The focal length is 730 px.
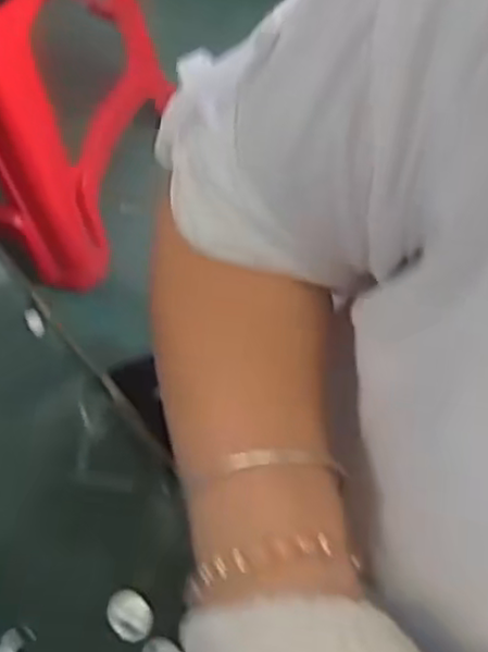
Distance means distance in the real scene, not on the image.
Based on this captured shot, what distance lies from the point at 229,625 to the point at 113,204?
1060 mm

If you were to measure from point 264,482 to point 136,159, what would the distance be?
1.03m

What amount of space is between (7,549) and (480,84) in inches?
11.68

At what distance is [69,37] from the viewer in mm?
1193

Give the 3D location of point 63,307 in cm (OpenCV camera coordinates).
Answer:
(-27.6, -3.2, 113.2)

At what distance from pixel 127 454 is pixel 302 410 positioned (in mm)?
117

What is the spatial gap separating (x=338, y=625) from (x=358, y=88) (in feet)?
0.53

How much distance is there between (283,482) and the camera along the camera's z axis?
0.862 feet

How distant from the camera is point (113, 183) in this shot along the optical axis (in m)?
1.23

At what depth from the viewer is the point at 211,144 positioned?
28.8 cm

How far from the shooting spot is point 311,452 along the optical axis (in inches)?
10.74

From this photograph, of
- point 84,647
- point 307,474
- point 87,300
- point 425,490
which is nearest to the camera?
point 425,490

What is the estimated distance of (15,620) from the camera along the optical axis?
346mm

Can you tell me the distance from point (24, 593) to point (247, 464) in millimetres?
148

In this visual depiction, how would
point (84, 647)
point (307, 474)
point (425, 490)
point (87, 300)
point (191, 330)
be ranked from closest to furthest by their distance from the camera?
point (425, 490) → point (307, 474) → point (191, 330) → point (84, 647) → point (87, 300)

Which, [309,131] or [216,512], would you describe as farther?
[216,512]

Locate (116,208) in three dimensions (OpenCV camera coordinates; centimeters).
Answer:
(-21.7, -20.3, 123.7)

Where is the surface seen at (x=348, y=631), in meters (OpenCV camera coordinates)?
(0.032, 0.091, 0.231)

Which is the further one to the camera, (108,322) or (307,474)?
(108,322)

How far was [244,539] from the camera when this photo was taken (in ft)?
0.83

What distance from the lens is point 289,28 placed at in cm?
24.4

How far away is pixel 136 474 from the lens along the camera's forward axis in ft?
1.19

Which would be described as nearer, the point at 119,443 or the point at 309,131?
the point at 309,131
